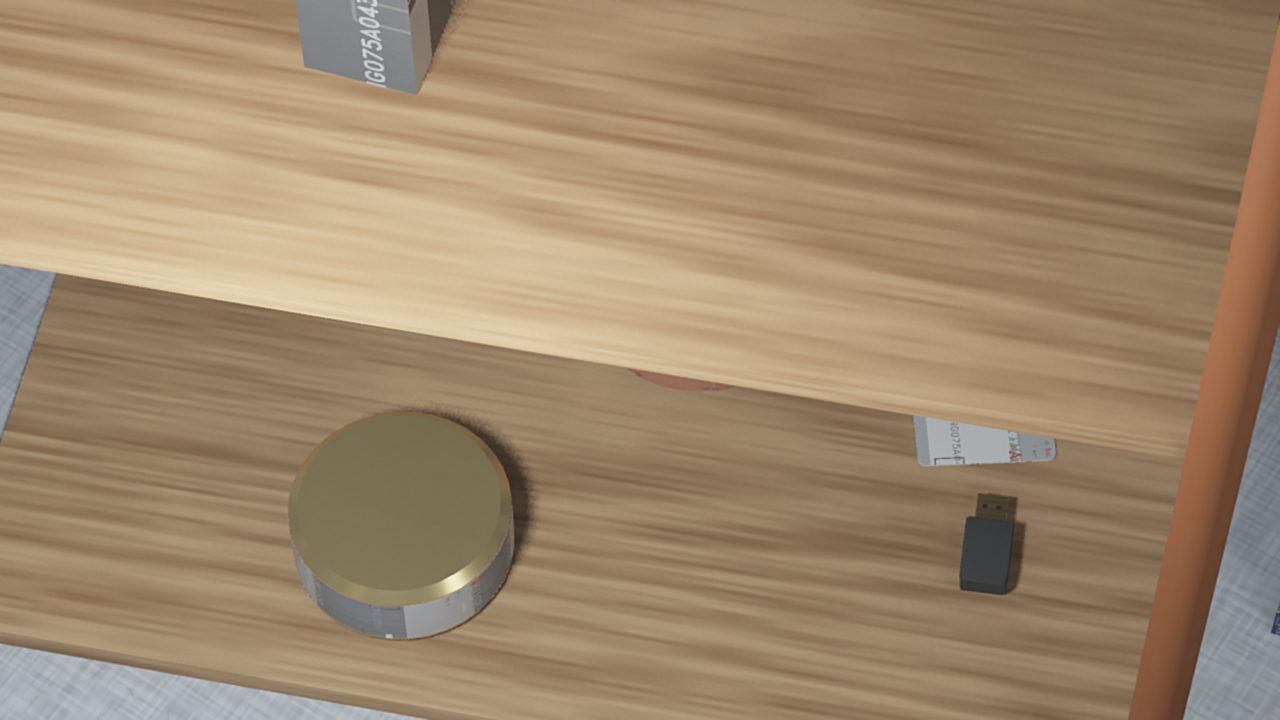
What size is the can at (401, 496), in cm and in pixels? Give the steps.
True span: about 8.8 cm
Opposite edges: (401, 412), (401, 638)
Apparent span = 638 - 412 = 226 px
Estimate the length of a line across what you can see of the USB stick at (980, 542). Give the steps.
True span: about 1.9 cm
Opposite edges: (963, 540), (1011, 546)
Apparent span = sqrt((1011 - 963)^2 + (546 - 540)^2) = 48 px
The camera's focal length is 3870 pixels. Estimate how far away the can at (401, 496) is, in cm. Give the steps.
Distance from the camera = focal length * true span / apparent span = 3870 * 8.8 / 226 = 150.7 cm
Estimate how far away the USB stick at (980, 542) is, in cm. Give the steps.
Distance from the camera = focal length * true span / apparent span = 3870 * 1.9 / 48 = 153.2 cm
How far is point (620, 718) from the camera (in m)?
1.453
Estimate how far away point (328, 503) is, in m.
1.464
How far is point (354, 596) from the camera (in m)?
1.446
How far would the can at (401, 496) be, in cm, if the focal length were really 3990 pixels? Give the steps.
Distance from the camera = focal length * true span / apparent span = 3990 * 8.8 / 226 = 155.4 cm
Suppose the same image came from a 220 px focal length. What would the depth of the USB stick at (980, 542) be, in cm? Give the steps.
Distance from the camera = focal length * true span / apparent span = 220 * 1.9 / 48 = 8.7 cm
